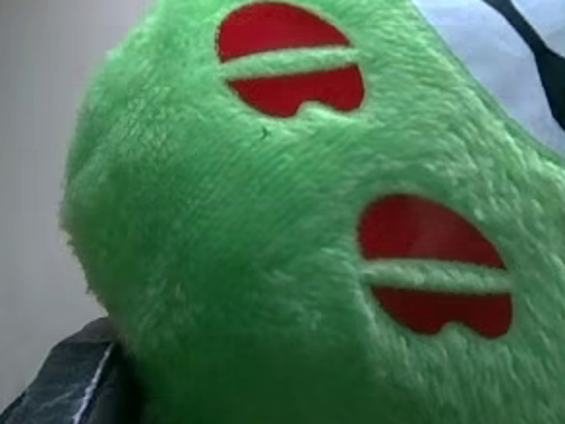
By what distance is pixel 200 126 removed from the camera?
0.246 ft

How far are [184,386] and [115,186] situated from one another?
2.1 centimetres

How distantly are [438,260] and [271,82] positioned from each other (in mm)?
24

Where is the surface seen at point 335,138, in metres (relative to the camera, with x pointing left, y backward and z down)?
(-0.005, -0.072, -0.007)

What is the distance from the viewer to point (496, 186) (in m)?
0.068

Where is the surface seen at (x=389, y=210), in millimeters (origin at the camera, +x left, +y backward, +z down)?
(-10, -70, 0)

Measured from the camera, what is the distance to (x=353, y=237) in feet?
0.228

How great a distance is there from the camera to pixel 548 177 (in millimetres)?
68

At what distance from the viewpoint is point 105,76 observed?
0.289ft

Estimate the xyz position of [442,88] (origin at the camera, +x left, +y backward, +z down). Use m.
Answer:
(-0.015, -0.070, -0.012)

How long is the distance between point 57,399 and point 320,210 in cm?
3.1

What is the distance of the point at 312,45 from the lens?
2.99 inches

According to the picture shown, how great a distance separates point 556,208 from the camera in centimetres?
6.8

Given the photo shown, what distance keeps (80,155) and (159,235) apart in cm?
1.7

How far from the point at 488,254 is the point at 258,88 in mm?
27

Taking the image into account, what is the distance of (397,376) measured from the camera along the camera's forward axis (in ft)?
0.217

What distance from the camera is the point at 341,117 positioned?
0.073 m
